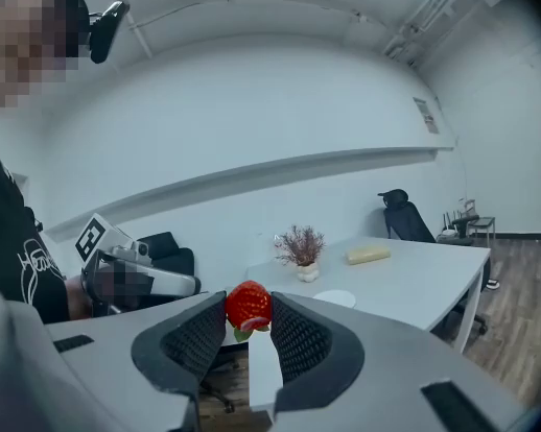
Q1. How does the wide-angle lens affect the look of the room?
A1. It bends straight lines, so the wall ledge and ceiling look curved.

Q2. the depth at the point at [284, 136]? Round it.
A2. 1.11 metres

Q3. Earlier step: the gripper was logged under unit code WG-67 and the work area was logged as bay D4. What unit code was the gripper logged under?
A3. WG-67

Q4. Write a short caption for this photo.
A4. Gripper holding a strawberry near a white table

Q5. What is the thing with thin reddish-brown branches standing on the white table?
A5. A small potted plant

